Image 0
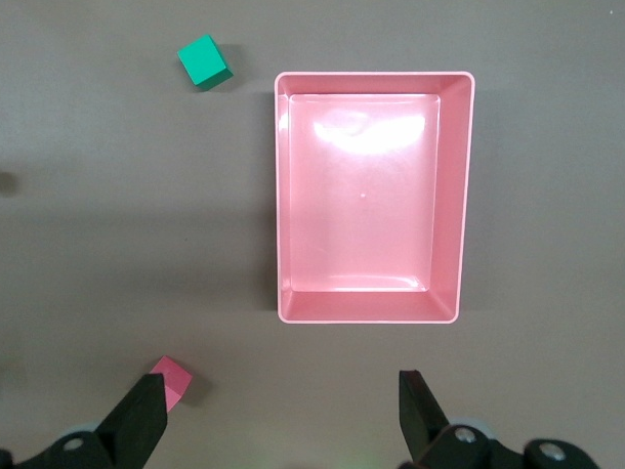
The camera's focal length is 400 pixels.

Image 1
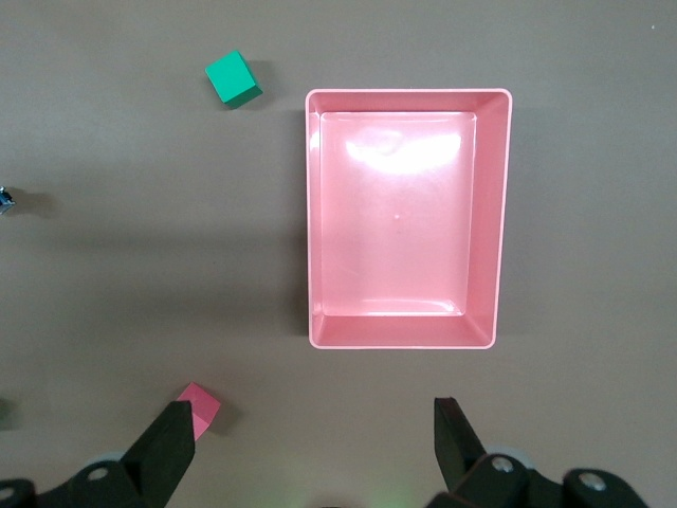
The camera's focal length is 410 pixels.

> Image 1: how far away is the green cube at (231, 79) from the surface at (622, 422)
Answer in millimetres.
They're about 784 mm apart.
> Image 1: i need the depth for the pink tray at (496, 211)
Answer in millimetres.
Roughly 514 mm from the viewpoint.
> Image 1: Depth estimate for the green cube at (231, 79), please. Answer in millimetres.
519 mm.
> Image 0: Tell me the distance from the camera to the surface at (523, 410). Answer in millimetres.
Close to 666 mm.
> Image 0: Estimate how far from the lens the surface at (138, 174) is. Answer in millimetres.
Close to 596 mm.
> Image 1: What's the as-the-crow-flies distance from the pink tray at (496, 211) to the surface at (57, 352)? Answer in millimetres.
700 mm
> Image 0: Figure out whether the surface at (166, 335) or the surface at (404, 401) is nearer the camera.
That's the surface at (404, 401).
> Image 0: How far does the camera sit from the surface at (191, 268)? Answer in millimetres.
Its depth is about 625 mm.
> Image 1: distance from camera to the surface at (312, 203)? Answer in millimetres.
521 mm from the camera.
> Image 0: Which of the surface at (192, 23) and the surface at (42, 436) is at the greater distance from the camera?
It's the surface at (42, 436).
